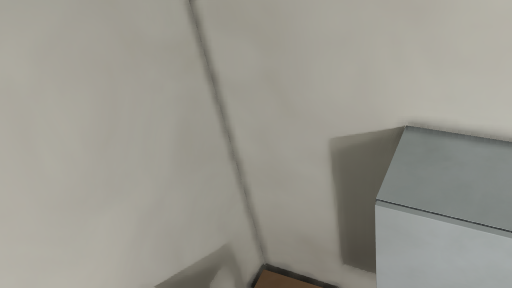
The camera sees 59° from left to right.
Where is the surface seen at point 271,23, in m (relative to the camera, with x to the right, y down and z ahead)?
(0.042, -0.324, 1.212)

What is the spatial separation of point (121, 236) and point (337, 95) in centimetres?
71.1

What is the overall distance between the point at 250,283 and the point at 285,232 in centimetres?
33.8

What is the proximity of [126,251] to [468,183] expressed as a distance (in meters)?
0.900

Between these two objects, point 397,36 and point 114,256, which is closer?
point 397,36

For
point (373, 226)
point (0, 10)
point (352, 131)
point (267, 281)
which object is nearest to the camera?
point (0, 10)

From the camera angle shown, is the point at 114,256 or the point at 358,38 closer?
the point at 358,38

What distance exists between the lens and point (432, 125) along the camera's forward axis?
3.881 feet

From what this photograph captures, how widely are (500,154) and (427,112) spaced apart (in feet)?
0.646

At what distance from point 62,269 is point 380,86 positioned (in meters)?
0.910

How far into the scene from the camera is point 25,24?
34.63 inches

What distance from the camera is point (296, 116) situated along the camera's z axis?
1396 millimetres

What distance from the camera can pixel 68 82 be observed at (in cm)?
99.0

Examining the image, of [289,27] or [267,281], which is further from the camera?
[267,281]

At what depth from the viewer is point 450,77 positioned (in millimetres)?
1071

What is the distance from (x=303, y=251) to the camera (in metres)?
1.892

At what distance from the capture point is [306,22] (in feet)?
3.802

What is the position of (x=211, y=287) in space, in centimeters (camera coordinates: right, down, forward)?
(-16.9, 54.6, 171.6)

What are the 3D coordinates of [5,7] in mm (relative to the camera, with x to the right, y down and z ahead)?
(-466, -254, 840)

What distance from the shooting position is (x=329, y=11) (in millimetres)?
1108

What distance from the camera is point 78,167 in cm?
105.6

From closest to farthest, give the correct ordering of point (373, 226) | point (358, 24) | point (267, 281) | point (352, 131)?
point (358, 24) → point (352, 131) → point (373, 226) → point (267, 281)

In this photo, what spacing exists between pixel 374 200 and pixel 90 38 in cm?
98.5
